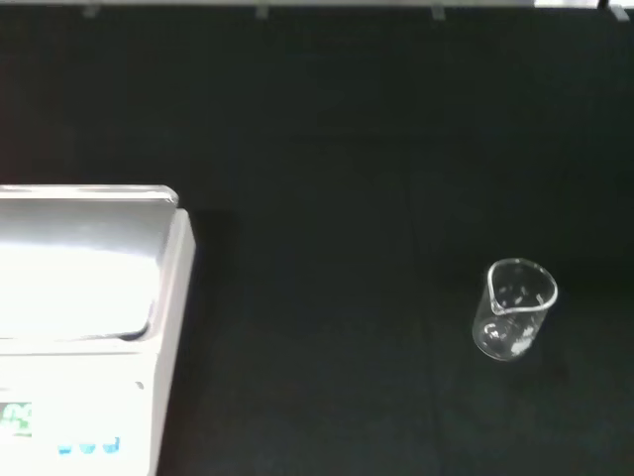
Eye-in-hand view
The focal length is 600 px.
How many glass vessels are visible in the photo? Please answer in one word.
One

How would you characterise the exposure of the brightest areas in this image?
Overexposed, with washed-out highlights.

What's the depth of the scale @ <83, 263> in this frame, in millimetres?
494

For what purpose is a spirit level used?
A spirit level is used to check whether a surface is horizontal or vertical.

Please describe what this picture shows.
The picture shows a clear glass beaker on a black surface, with a white digital scale with a metal pan partly visible at the left.

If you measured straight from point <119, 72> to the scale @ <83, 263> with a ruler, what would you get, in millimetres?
411

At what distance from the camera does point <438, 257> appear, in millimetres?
601

